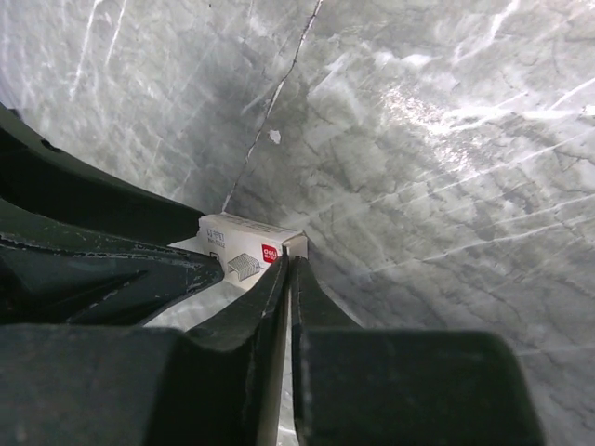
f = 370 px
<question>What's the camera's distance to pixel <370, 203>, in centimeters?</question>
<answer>That's 13.0cm.</answer>
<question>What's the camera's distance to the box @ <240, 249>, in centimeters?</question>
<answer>That's 16.3cm.</answer>
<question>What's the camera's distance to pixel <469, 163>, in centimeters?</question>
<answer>That's 10.3cm.</answer>
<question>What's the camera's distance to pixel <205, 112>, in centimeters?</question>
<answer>That's 18.1cm.</answer>
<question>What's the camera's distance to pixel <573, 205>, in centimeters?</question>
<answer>That's 8.9cm.</answer>
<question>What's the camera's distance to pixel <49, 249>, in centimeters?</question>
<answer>That's 12.4cm.</answer>
